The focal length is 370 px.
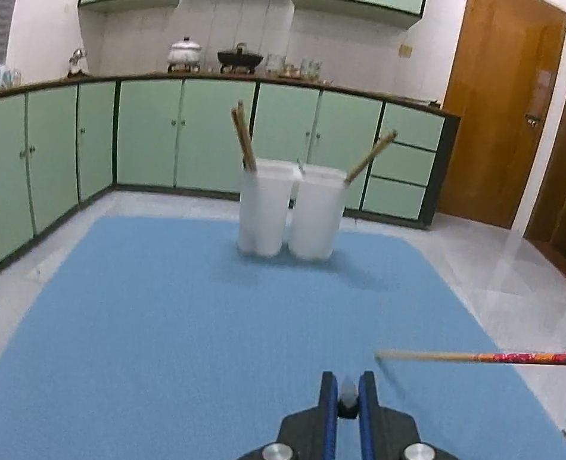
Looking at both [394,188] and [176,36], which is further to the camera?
[176,36]

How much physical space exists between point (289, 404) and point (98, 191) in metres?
2.256

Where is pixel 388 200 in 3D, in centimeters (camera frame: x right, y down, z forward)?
(64.5, -19.3, 219.9)

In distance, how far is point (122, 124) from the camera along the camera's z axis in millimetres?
2188

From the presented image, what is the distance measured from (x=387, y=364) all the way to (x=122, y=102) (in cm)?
236.1

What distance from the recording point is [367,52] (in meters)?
2.364

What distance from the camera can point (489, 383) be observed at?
314mm

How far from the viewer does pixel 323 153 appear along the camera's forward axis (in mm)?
2145

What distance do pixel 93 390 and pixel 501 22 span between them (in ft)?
10.114

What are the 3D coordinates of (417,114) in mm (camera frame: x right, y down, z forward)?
(752, -707, 1979)

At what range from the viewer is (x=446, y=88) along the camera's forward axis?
2375 millimetres

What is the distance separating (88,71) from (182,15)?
821 mm

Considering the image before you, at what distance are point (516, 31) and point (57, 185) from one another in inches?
125.91

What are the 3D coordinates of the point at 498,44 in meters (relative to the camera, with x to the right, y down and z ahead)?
(1.518, -1.499, 2.171)

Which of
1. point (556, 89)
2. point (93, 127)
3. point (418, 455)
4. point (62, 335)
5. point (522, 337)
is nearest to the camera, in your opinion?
point (418, 455)

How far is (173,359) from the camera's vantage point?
1.041ft

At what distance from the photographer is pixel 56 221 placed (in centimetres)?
180.7

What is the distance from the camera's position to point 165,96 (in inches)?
82.84

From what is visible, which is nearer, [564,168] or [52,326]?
[52,326]

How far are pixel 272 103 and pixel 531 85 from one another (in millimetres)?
2001

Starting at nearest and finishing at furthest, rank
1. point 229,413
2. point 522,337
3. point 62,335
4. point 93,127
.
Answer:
point 229,413 → point 62,335 → point 522,337 → point 93,127

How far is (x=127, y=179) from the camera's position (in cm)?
233.5

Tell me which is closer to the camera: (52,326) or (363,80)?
(52,326)
